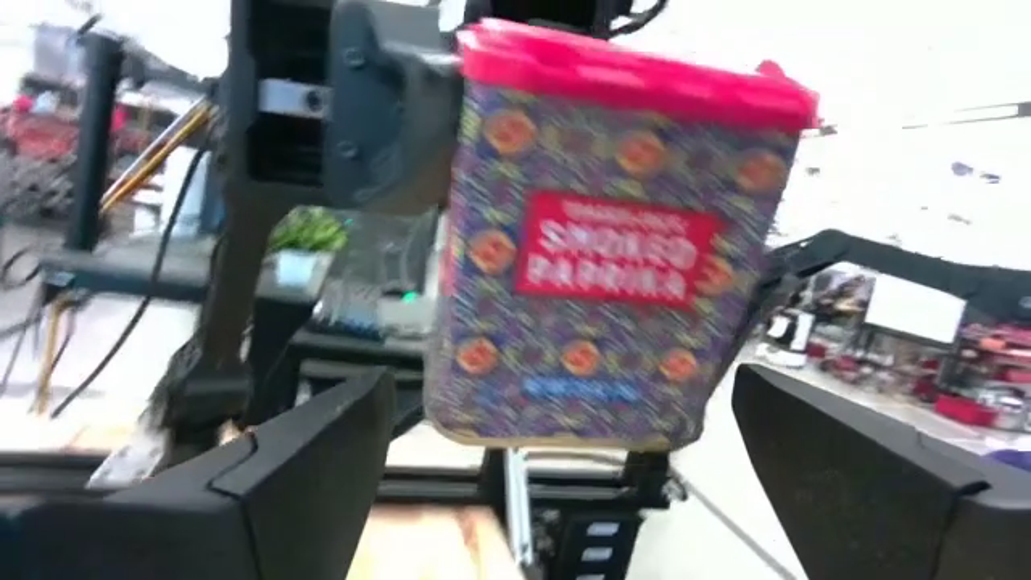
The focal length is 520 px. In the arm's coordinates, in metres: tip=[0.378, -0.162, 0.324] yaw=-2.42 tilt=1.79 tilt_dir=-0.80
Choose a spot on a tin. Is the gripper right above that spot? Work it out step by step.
Tin: pixel (604, 260)
Where the gripper would land: (568, 385)
Offset right in the image ≈ 0.000 m
Offset up in the image ≈ -0.009 m (as if seen from straight overhead; perspective puts the point's pixel above the landing spot)
Image right, in the arm's axes = (cos(yaw), sin(yaw)) = (cos(-2.42), sin(-2.42)) = (-0.751, -0.661)
Image up, in the arm's axes = (-sin(yaw), cos(yaw)) = (0.661, -0.751)
Move = offset right × image right + offset up × image up = 0.000 × (-0.751, -0.661) + (-0.009) × (0.661, -0.751) = (-0.006, 0.007) m
Target = tip + move = (0.378, -0.162) + (-0.006, 0.007) = (0.372, -0.155) m
Distance to move = √((-0.006)² + 0.007²) = 0.009 m
Lined up (within 0.02 m)? 0.009 < 0.02, so yes
